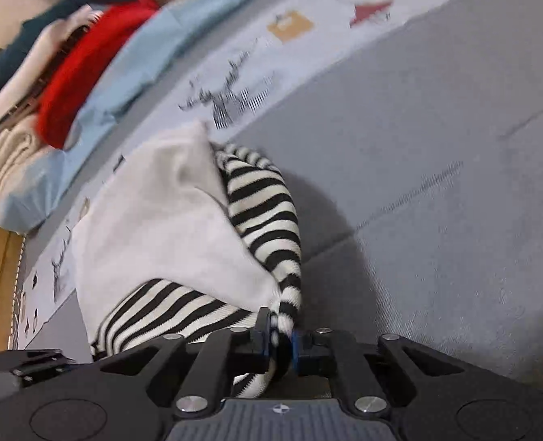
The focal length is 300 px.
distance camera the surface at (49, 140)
33.7 in.
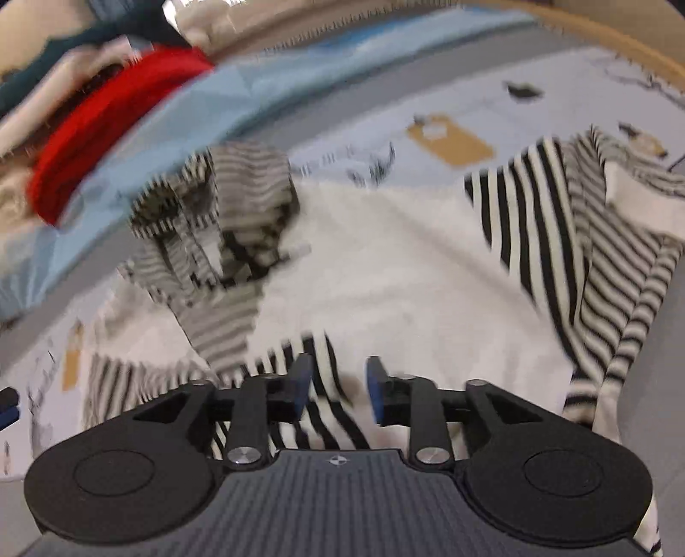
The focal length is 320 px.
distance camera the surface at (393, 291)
9.5 in.
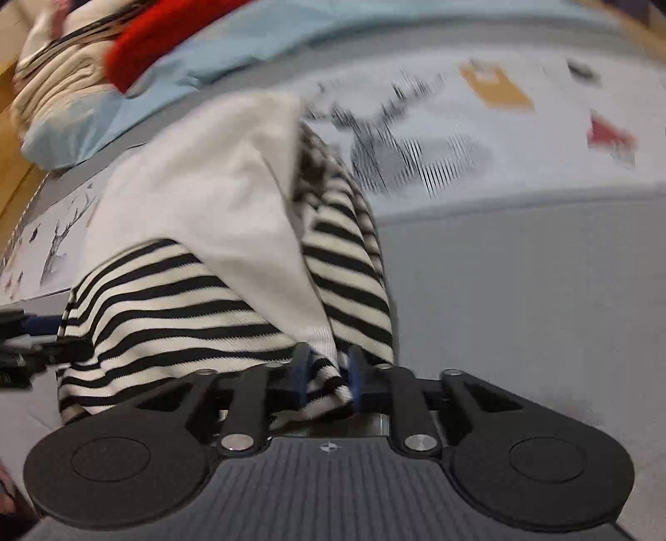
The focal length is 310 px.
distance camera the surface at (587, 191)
7.0 in.
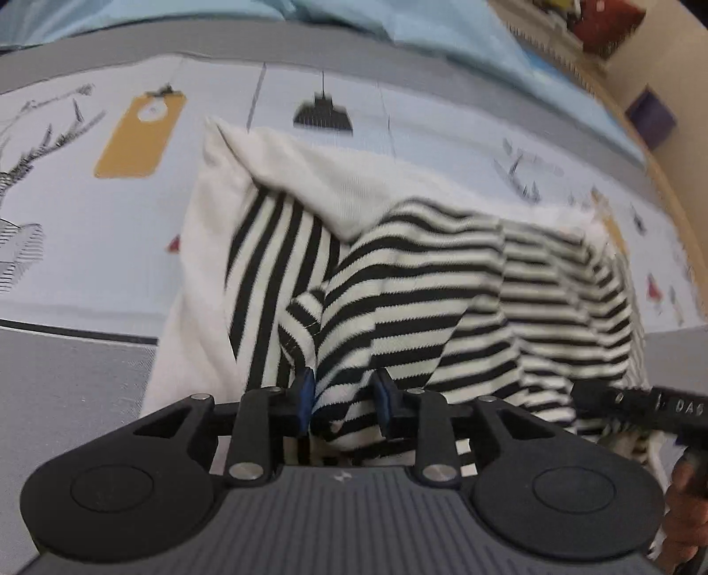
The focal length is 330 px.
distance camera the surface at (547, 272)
9.0 in.
